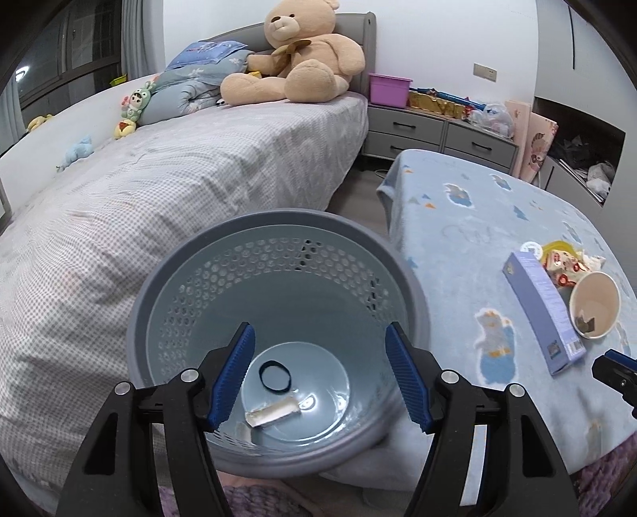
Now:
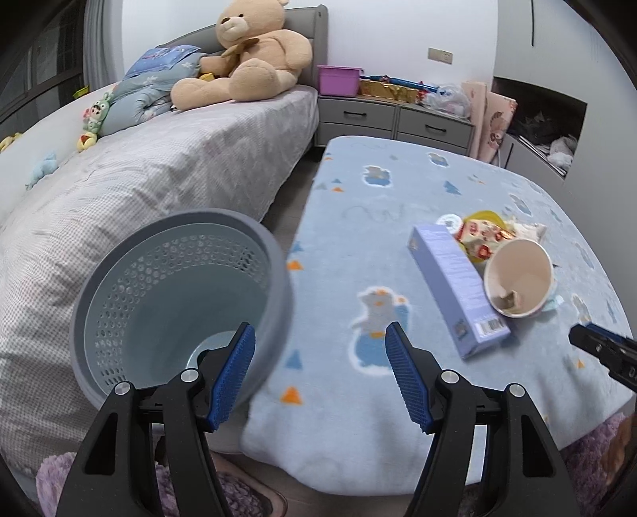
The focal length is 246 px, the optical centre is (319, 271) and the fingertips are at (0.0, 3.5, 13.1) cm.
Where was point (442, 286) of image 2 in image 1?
[541, 311]
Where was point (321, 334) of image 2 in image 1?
[453, 353]
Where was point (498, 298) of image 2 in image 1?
[581, 322]
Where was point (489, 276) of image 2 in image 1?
[572, 303]
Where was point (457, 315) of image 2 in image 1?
[553, 337]
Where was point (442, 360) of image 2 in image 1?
[539, 376]
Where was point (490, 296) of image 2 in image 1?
[573, 320]
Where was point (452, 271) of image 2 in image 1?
[547, 297]
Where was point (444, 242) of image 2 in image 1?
[537, 269]
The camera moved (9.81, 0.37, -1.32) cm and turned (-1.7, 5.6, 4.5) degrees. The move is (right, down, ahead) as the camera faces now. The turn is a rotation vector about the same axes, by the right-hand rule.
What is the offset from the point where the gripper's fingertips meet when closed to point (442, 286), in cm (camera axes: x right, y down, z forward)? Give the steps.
Match in image 1: (541, 311)
Lens distortion: too large to triangulate
Depth by eye ≈ 21.3 cm
Right of the camera ≈ 11.7 cm
Down from the camera ≈ 1.5 cm
Offset = (right, down, depth) - fingertips = (11.7, 1.5, 21.3) - (0.0, 3.5, 13.1) = (11.7, -2.0, 8.2) cm
Would the fingertips close on that exact spot? no
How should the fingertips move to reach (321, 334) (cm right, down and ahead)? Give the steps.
Match in image 1: (453, 353)
Lens distortion: too large to triangulate
Depth by eye ≈ 20.3 cm
Right of the camera = (x - centre x) * depth / focal length = (321 - 319) * 20.3 / 246 = 0.2 cm
Down from the camera = (y - centre y) * depth / focal length = (334 - 271) * 20.3 / 246 = 5.2 cm
Offset = (right, down, depth) - fingertips = (0.2, 5.2, 20.3) - (0.0, 3.5, 13.1) = (0.2, 1.7, 7.2) cm
Would the fingertips close on that exact spot? no
